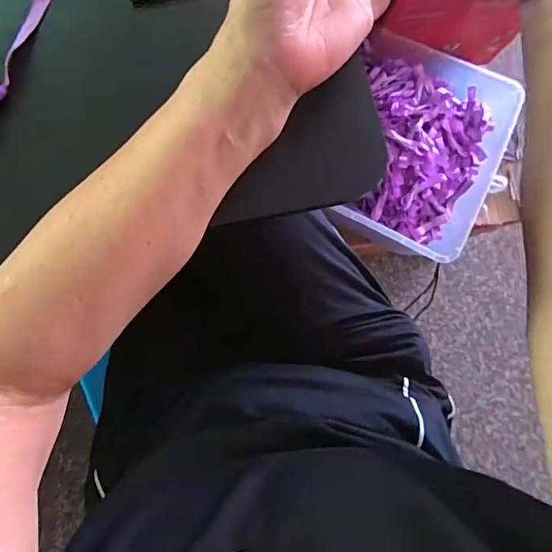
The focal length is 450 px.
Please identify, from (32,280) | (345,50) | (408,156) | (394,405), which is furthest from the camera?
(408,156)

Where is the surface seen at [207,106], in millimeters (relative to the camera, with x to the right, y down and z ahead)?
(-36, -88, 220)

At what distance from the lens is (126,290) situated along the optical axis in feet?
0.77

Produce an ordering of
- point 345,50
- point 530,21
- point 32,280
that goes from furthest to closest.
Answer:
point 530,21
point 345,50
point 32,280

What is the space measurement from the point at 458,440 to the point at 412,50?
2.645 ft

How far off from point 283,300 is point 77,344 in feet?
0.84

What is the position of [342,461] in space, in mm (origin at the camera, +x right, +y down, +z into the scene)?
(38, 112, 301)

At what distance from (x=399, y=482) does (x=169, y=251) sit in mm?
179

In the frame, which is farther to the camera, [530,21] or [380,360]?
[380,360]

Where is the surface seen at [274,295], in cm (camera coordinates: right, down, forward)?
(-0.4, 1.7, 46.4)

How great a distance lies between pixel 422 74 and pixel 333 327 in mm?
448

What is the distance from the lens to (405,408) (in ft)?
1.43

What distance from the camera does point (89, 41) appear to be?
31.6cm

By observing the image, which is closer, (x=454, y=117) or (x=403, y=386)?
(x=403, y=386)

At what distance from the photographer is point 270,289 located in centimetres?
46.2

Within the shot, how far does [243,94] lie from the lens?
8.82 inches

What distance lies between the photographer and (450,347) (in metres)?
1.08

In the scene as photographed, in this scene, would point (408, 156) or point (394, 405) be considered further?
point (408, 156)

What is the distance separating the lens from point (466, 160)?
2.309 ft

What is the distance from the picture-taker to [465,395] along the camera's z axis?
3.498ft

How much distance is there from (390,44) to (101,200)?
61.2 centimetres

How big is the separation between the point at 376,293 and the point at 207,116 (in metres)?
0.32

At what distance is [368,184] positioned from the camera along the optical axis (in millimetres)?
283
